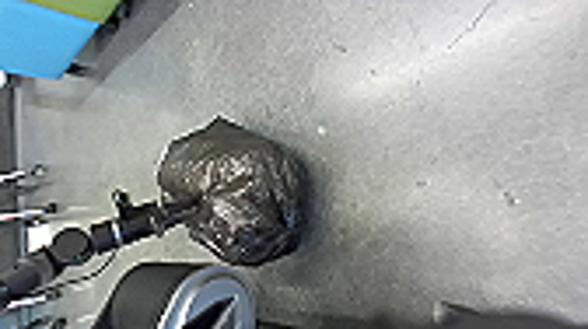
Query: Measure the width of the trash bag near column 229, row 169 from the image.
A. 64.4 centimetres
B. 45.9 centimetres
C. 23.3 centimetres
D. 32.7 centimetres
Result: C
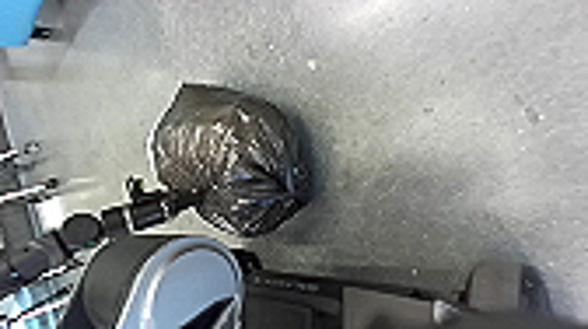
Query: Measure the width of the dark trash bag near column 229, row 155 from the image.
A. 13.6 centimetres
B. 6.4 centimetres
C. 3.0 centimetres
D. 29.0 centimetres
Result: D
